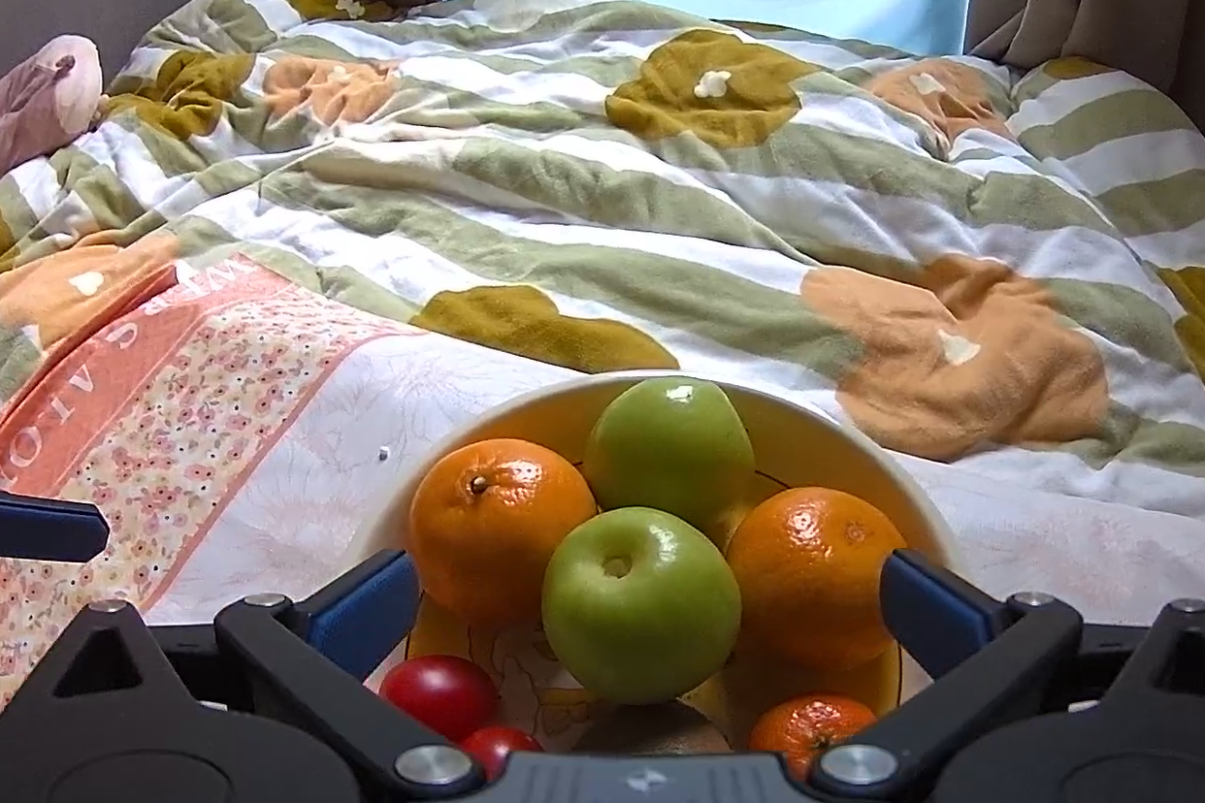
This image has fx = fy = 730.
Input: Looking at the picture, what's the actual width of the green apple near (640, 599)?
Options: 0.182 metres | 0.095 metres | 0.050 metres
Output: 0.050 metres
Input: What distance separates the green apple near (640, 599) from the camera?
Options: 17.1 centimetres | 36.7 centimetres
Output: 17.1 centimetres
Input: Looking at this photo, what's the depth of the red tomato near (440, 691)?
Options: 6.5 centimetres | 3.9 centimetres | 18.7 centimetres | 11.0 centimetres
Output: 18.7 centimetres
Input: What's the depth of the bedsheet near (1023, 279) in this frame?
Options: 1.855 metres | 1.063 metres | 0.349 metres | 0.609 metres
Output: 0.609 metres
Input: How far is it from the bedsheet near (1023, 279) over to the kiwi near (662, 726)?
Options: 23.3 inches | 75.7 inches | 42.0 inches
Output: 23.3 inches
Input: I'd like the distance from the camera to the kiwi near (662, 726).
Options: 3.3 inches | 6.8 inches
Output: 6.8 inches
